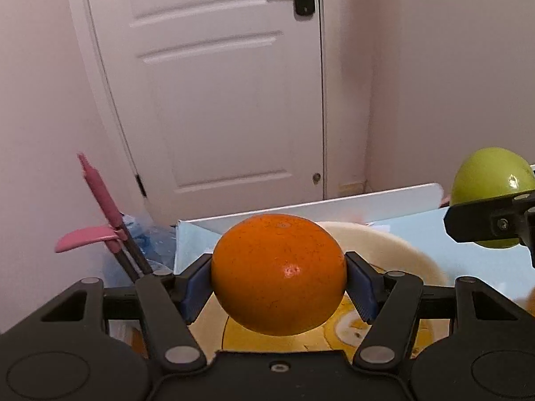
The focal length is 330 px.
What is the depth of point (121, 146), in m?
1.158
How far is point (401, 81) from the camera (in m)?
0.931
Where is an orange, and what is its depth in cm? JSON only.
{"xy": [278, 268], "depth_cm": 11.7}
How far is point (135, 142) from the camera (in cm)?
116.7
